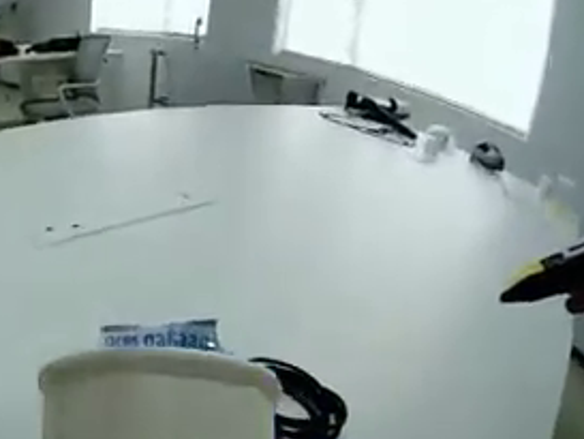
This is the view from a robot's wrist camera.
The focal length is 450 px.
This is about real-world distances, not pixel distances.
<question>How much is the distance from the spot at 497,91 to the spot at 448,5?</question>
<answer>0.53 m</answer>
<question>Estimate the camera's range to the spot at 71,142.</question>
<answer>0.86 m</answer>
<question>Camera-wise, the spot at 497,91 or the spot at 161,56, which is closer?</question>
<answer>The spot at 497,91</answer>
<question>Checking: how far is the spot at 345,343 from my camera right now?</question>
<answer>0.45 m</answer>
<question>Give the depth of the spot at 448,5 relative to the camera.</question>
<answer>2.27 m</answer>
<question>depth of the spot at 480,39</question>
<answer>2.22 m</answer>
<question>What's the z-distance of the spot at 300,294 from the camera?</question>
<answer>0.51 m</answer>
